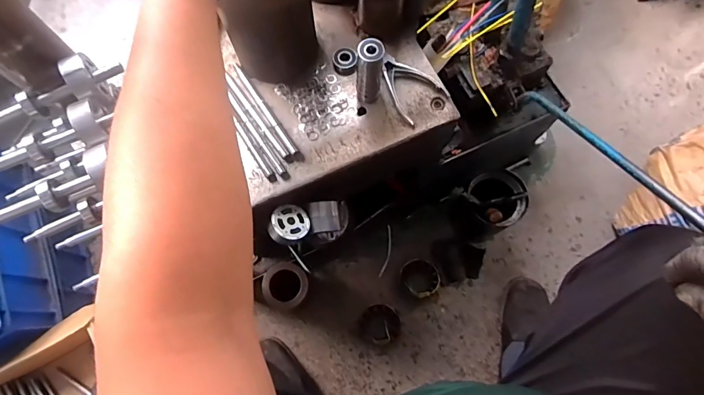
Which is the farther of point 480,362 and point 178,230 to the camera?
point 480,362

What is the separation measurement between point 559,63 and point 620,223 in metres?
0.45

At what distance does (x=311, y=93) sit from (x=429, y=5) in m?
0.31

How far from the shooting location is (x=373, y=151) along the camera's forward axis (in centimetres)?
53.6

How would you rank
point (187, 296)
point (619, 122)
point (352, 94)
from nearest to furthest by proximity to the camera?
point (187, 296) < point (352, 94) < point (619, 122)

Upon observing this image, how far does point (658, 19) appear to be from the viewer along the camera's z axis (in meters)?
1.10

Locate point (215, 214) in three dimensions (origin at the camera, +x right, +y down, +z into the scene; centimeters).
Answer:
(-8.2, 1.0, 24.4)

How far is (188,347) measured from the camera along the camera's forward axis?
0.695 ft

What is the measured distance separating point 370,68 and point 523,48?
13.21 inches

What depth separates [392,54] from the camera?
581 mm

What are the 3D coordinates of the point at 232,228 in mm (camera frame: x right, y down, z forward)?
(-75, 20, 258)

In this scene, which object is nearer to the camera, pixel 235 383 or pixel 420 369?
pixel 235 383

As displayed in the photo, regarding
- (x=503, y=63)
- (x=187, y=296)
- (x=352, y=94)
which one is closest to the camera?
(x=187, y=296)

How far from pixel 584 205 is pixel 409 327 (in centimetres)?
49.8

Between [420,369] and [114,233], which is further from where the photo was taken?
[420,369]

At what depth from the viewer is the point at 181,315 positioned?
215 millimetres

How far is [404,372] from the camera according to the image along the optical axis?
859 mm

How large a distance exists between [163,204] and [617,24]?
51.05 inches

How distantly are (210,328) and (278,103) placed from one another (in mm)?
384

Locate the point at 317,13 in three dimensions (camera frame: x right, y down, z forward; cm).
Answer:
(-5.0, -26.8, 59.4)

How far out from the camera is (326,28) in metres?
0.59

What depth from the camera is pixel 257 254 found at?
92.0 cm

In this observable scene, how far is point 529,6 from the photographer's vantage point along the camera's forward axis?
558mm
